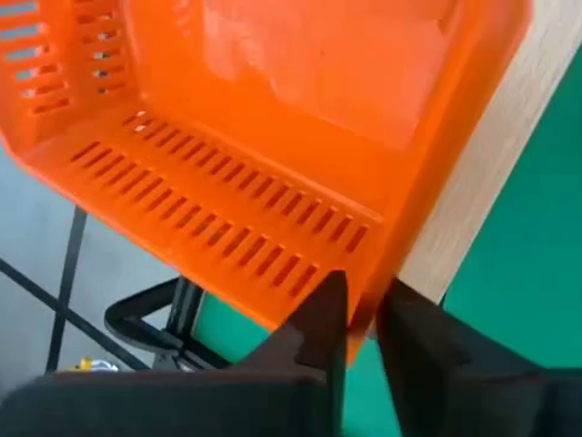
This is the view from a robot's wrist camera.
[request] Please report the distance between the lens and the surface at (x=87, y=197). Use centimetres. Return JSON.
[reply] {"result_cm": 16.5}
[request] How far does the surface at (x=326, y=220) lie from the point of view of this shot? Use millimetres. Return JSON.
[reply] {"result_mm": 164}
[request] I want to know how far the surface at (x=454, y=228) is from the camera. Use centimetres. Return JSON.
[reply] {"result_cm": 15.8}
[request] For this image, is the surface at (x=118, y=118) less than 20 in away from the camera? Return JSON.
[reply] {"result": true}
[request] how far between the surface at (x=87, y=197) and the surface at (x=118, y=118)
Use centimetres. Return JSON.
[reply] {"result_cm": 4.8}
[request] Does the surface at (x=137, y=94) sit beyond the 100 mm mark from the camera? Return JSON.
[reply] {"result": true}
